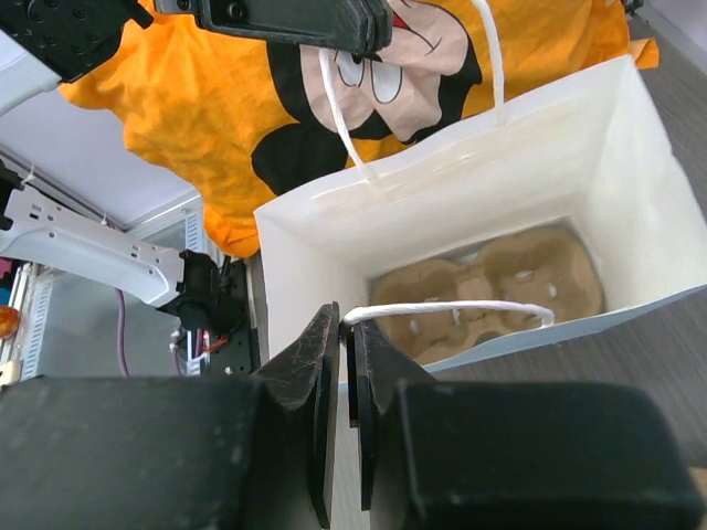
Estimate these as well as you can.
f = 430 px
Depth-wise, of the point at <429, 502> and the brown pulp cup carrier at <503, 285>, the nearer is the point at <429, 502>.
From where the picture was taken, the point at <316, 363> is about 9.2 cm away.
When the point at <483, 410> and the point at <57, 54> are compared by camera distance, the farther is the point at <57, 54>.
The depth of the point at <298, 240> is 28.7 cm.
